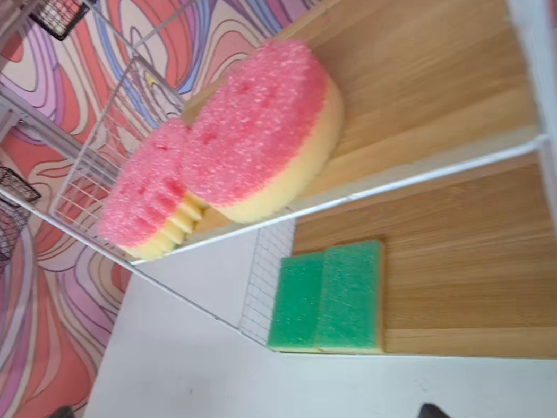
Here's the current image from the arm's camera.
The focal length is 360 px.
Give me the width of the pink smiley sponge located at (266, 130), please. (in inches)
Around 3.6 inches across.

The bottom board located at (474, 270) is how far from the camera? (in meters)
It's about 0.347 meters away.

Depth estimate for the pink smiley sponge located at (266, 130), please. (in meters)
About 0.180 meters.

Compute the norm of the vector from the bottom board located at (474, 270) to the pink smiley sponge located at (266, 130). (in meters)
It comes to 0.285 meters.

